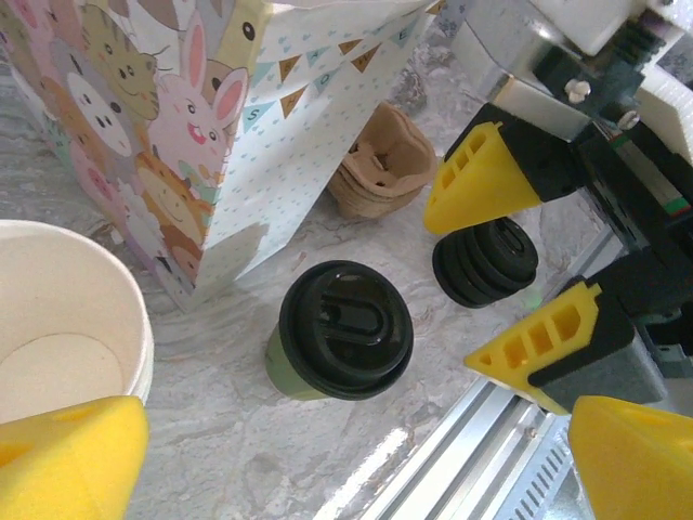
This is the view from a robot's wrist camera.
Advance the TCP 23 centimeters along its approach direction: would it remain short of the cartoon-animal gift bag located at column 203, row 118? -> No
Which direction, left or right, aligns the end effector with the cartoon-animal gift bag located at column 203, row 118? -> Left
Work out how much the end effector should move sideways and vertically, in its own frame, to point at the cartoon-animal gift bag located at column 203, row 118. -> 6.1 centimeters to the left, then 5.0 centimeters up
